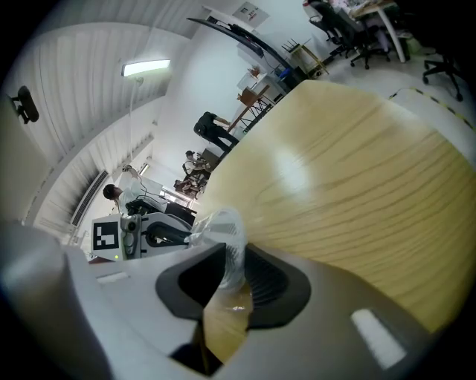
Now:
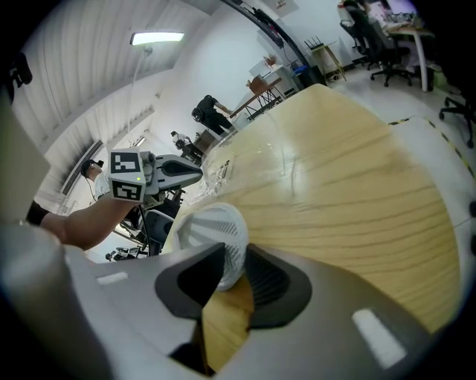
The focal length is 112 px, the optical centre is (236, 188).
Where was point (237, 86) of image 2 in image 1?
[228, 101]
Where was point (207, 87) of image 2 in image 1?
[200, 107]
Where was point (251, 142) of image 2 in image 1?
[252, 148]
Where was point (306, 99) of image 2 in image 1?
[297, 96]
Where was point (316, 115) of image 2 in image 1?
[308, 109]
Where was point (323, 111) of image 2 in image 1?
[313, 104]
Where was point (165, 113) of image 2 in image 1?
[165, 139]
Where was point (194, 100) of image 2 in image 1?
[190, 122]
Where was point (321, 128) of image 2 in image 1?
[316, 119]
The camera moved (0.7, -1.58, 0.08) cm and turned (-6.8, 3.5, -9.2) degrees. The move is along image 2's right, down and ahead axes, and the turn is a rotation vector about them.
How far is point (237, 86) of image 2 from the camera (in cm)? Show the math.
In image 1: (228, 101)
Lens distortion: too large to triangulate
Depth by eye ≈ 241.0 cm
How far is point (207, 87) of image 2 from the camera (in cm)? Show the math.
In image 1: (200, 107)
Lens distortion: too large to triangulate
Depth by eye ≈ 253.6 cm
